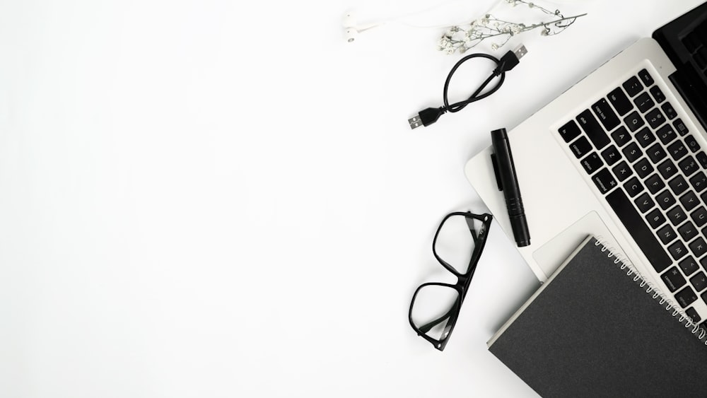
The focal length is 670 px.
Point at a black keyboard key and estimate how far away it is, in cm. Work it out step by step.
Location: (638, 230)
Edges: (612, 191), (665, 268)
Apparent span = √((665 − 612)² + (268 − 191)²) = 93 px
Actual span ≈ 8.9 cm
Distance from the camera = focal length × actual span ÷ apparent span = 670 × 8.9 ÷ 93 = 64.1 cm
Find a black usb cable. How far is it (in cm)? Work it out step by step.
Location: (459, 105)
Edges: (410, 126), (524, 47)
Apparent span = √((524 − 410)² + (126 − 47)²) = 139 px
Actual span ≈ 13.8 cm
Distance from the camera = focal length × actual span ÷ apparent span = 670 × 13.8 ÷ 139 = 66.5 cm
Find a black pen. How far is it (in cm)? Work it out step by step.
Location: (509, 185)
Edges: (496, 130), (523, 246)
Apparent span = √((523 − 496)² + (246 − 130)²) = 119 px
Actual span ≈ 11.4 cm
Distance from the camera = focal length × actual span ÷ apparent span = 670 × 11.4 ÷ 119 = 64.2 cm
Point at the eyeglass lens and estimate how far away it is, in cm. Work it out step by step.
Location: (457, 241)
Edges: (451, 266), (464, 216)
Apparent span = √((464 − 451)² + (266 − 216)²) = 52 px
Actual span ≈ 5.3 cm
Distance from the camera = focal length × actual span ÷ apparent span = 670 × 5.3 ÷ 52 = 68.3 cm
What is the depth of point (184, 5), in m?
0.670
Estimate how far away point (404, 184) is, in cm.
68.2
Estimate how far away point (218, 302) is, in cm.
69.8
